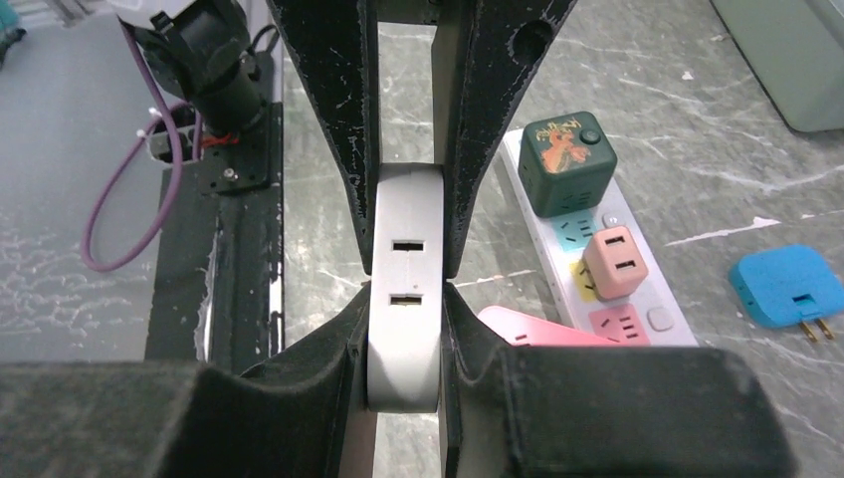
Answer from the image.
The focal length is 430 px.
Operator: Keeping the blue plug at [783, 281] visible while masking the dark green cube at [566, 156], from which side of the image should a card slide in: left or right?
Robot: left
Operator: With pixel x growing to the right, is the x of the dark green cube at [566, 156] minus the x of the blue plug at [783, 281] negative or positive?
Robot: negative
